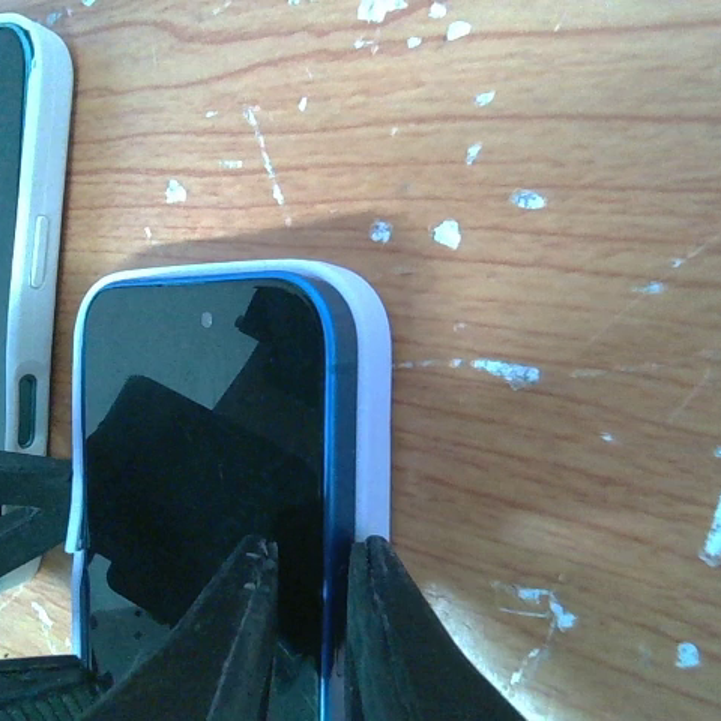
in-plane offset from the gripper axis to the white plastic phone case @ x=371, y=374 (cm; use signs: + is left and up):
[-0.9, +2.7]
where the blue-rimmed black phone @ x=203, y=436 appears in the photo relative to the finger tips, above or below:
above
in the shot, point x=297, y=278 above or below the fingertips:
above
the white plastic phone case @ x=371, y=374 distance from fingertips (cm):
3.1
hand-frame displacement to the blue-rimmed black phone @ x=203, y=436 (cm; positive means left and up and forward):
[+2.1, +1.1, +1.8]
